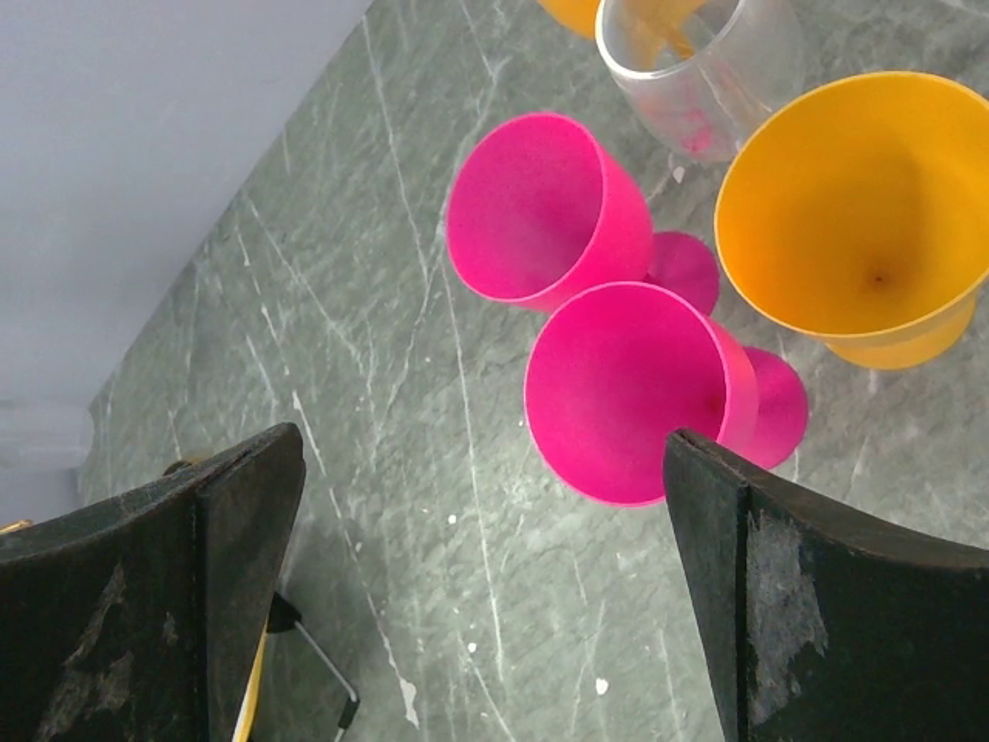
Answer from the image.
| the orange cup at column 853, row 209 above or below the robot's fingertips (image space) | above |
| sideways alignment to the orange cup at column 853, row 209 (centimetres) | right by 14.3 |
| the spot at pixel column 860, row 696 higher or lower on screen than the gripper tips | lower |
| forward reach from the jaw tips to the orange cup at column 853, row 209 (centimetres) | 12.1 |
